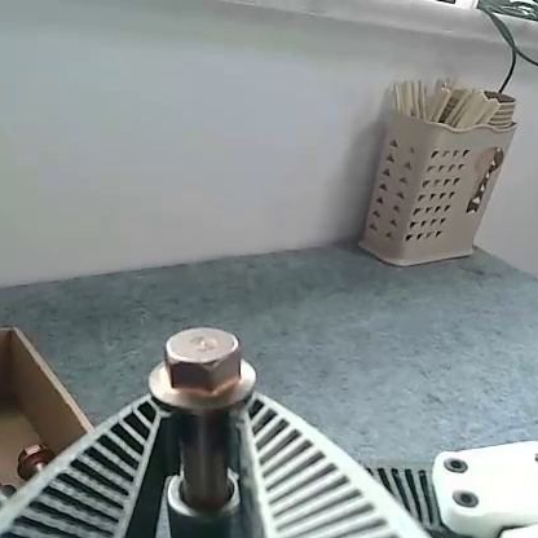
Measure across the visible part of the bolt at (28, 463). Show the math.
Physical span ≈ 2.2 cm
Opposite edges: (18, 474), (46, 446)
Span in the image = sqrt((46 - 18)^2 + (474 - 446)^2) = 40 px
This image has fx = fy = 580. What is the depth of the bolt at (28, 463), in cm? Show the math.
Depth = focal length * physical span / span in the image = 580 * 2.2 / 40 = 31.9 cm
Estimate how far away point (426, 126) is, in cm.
60.1
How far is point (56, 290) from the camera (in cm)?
51.1
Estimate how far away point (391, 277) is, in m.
0.632
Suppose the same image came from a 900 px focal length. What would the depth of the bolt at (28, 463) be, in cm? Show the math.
Depth = focal length * physical span / span in the image = 900 * 2.2 / 40 = 49.5 cm
